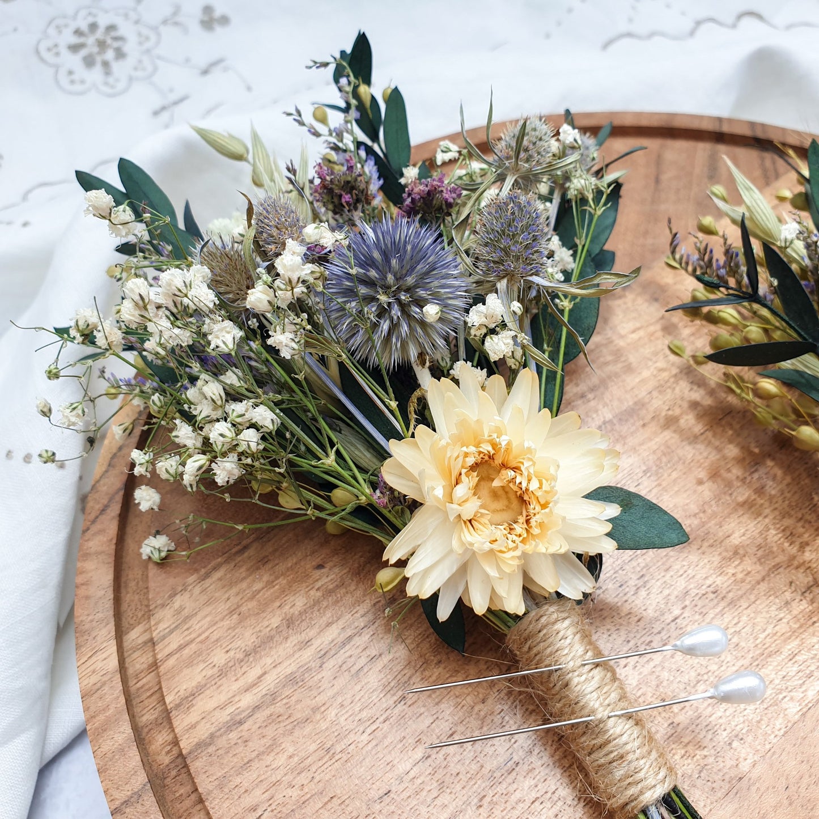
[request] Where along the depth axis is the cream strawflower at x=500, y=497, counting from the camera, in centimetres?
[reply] 17.0 cm, roughly.
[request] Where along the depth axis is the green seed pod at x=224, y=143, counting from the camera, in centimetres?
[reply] 21.1 cm, roughly.
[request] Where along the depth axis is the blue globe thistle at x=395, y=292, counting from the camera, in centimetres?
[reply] 17.8 cm, roughly.
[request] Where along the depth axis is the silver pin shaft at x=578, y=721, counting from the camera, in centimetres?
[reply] 17.1 cm, roughly.
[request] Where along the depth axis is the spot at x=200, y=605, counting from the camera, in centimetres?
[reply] 19.6 cm, roughly.
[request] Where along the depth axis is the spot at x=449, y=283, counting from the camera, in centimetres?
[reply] 17.9 cm, roughly.
